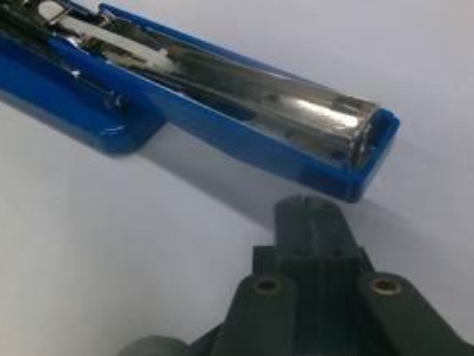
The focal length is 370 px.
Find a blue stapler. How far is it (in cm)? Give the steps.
Position in the image: (100, 72)
Endpoints: (122, 153), (168, 27)
Span in the image = √((168 - 122)² + (153 - 27)²) = 134 px
Actual span ≈ 4.6 cm
Depth = focal length · actual span / span in the image = 370 · 4.6 / 134 = 12.7 cm
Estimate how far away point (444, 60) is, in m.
0.154
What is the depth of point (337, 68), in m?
0.155
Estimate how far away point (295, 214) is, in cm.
9.2
